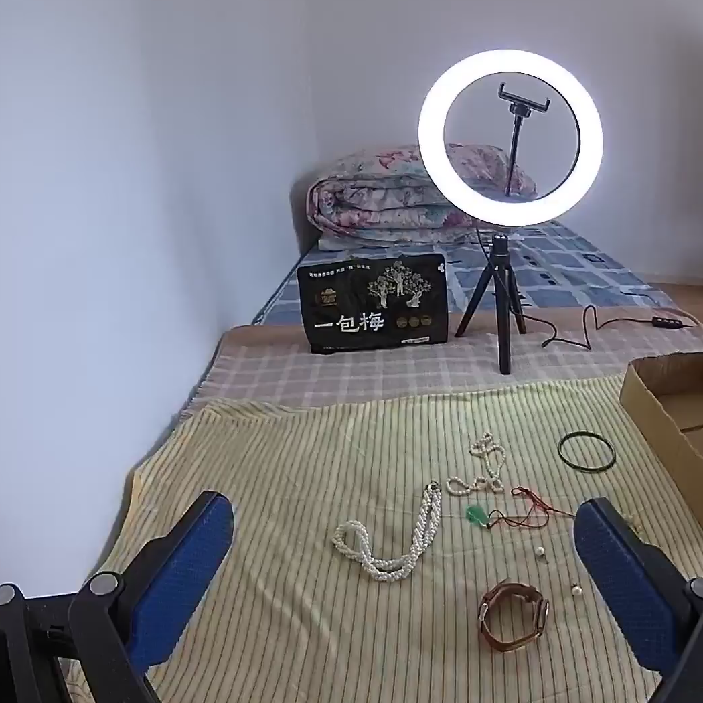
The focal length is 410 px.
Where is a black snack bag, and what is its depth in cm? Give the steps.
Location: (358, 303)
Opposite edges: (301, 308), (446, 296)
Apparent size = sqrt((446 - 301)^2 + (308 - 296)^2) = 145 px
True size ≈ 23.3 cm
Distance from the camera = focal length * true size / apparent size = 410 * 23.3 / 145 = 65.9 cm
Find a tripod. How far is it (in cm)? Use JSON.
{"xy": [507, 297], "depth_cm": 58.9}
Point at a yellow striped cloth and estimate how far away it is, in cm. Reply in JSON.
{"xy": [298, 657], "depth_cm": 26.5}
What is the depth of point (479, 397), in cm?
54.1
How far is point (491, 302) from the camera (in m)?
0.856
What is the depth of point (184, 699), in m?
0.217
